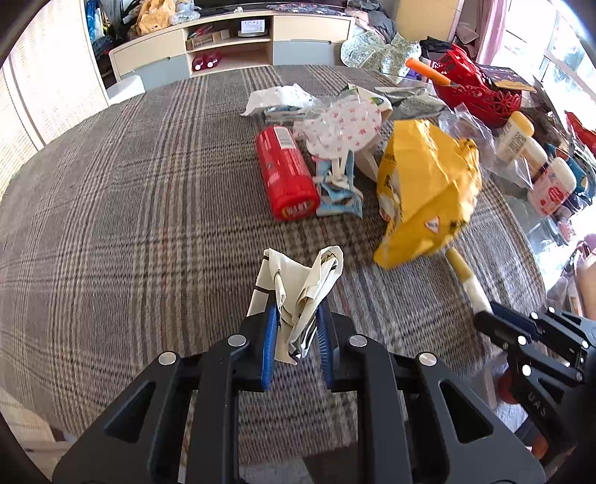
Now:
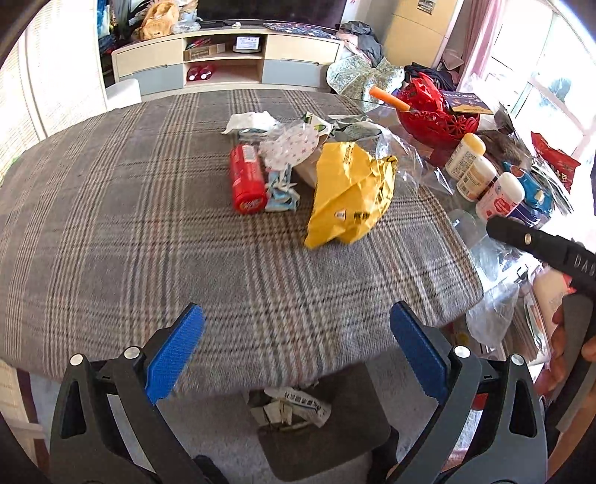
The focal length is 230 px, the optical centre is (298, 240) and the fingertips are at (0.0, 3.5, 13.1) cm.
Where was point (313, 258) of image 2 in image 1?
[386, 280]
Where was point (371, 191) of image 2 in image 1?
[468, 191]
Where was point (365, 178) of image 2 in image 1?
[461, 173]
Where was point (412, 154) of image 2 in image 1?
[487, 137]
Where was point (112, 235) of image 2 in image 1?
[110, 263]
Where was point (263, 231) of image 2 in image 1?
[317, 245]
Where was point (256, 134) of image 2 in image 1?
[287, 113]
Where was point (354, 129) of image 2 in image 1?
[411, 104]
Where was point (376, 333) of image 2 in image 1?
[459, 366]
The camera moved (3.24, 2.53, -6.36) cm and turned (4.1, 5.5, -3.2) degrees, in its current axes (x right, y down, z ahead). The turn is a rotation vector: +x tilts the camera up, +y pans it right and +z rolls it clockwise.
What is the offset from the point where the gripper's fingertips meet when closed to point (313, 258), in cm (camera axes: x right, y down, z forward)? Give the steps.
In image 1: (386, 280)
Lens distortion: too large to triangulate
Estimated depth ≈ 22.1 cm
Right of the camera = (x − centre x) × depth ÷ focal length = (313 − 298) × 22.1 ÷ 230 = 1.4 cm
Down from the camera = (y − centre y) × depth ÷ focal length = (258 − 240) × 22.1 ÷ 230 = 1.7 cm
Offset = (right, down, depth) − fingertips = (1.4, 1.7, 22.1) − (0.0, 3.5, 13.1) = (1.4, -1.8, 9.0) cm
If I closed now, would that point be between the fingertips? no
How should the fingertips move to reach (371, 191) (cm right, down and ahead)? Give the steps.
In image 1: (468, 191)
Lens distortion: too large to triangulate
Estimated depth ≈ 18.6 cm
Right of the camera ≈ 6.2 cm
Down from the camera ≈ -4.2 cm
Offset = (right, down, depth) − fingertips = (6.2, -4.2, 18.6) − (0.0, 3.5, 13.1) = (6.2, -7.7, 5.5) cm
If I closed now, would that point be between the fingertips? no
